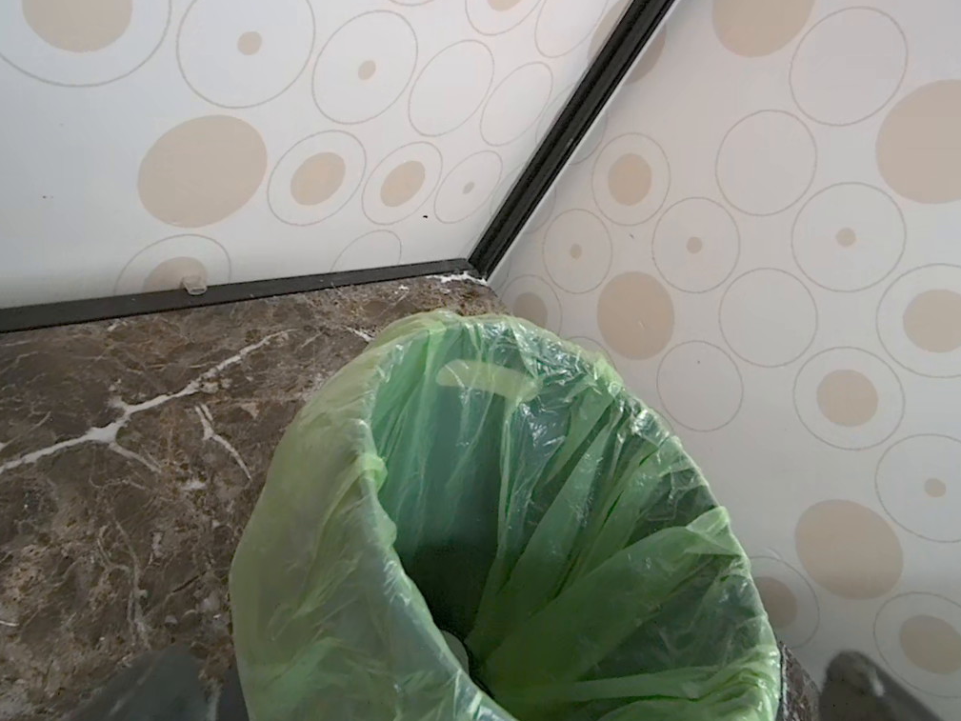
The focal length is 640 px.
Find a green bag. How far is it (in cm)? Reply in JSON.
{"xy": [482, 499], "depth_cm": 37.0}
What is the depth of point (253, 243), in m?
0.617
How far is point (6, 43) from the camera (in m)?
0.369
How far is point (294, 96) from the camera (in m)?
0.530
